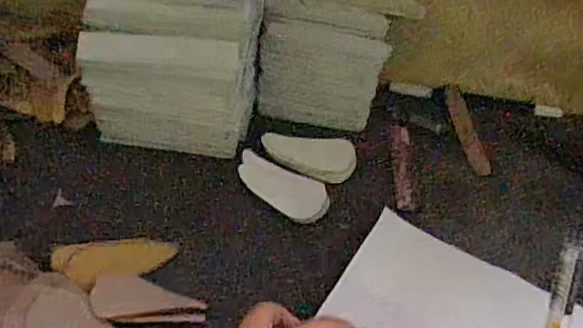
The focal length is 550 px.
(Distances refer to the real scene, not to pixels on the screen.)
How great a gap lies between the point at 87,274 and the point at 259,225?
116mm

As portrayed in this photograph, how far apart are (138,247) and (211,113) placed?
0.347ft

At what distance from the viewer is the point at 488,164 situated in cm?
43.8

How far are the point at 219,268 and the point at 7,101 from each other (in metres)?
0.221

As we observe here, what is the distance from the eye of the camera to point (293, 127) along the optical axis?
1.409 ft

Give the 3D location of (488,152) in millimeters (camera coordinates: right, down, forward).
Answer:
(158, -10, 443)

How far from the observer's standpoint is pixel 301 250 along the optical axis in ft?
1.221

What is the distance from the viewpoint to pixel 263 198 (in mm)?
394

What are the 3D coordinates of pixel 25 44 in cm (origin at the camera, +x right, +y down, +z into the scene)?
(-21.6, -9.7, 44.7)

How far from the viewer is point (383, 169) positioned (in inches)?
16.70

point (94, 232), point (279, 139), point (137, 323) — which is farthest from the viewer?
point (279, 139)

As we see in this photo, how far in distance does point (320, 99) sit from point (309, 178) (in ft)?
0.213

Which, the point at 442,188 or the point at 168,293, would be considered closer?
the point at 168,293

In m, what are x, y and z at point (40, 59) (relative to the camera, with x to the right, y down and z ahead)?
(-0.203, -0.084, 0.445)

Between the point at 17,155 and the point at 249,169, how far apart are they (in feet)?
0.563

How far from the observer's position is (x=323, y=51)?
417 mm

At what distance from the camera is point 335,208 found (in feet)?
1.295

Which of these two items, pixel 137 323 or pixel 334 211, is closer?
pixel 137 323

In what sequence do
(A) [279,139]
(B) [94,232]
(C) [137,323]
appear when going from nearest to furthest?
(C) [137,323] < (B) [94,232] < (A) [279,139]

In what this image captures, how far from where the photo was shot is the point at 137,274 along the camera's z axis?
355 mm

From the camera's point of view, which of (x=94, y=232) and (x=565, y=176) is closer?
(x=94, y=232)

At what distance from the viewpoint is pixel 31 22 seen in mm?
449

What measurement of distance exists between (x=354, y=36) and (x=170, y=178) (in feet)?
0.569
